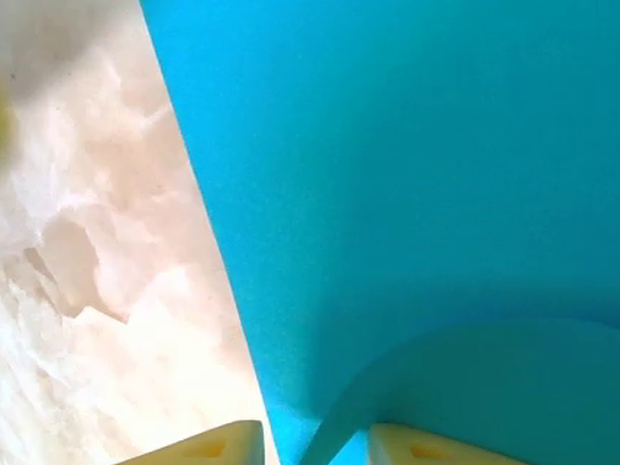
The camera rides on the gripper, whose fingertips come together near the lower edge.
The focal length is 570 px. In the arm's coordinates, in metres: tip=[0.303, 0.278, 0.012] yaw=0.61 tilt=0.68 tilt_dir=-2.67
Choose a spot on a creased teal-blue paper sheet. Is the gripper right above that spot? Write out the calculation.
Creased teal-blue paper sheet: at (472, 99)
Spot straight below the gripper: (329, 440)
Offset right in the image: about 0.021 m
Offset up in the image: about 0.058 m
Image right, in the arm's axes = (cos(yaw), sin(yaw)) = (cos(0.61), sin(0.61)) = (0.820, 0.573)
Image up, in the arm's axes = (-sin(yaw), cos(yaw)) = (-0.573, 0.820)
Move = offset right * image right + offset up * image up = 0.021 * (0.820, 0.573) + 0.058 * (-0.573, 0.820) = (-0.016, 0.060) m
New position = tip + move = (0.303, 0.278) + (-0.016, 0.060) = (0.287, 0.338) m
Distance to move = sqrt((-0.016)^2 + 0.060^2) = 0.062 m
Lined up (within 0.02 m)? 0.062 >= 0.02, so no
